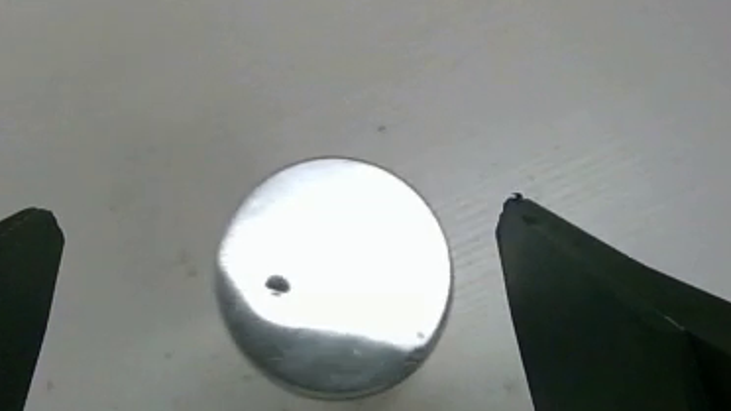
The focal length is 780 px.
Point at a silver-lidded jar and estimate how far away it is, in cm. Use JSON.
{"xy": [337, 278], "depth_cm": 18.4}
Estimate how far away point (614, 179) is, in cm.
33.9
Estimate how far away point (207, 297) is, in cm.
33.5
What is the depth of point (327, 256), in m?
0.186
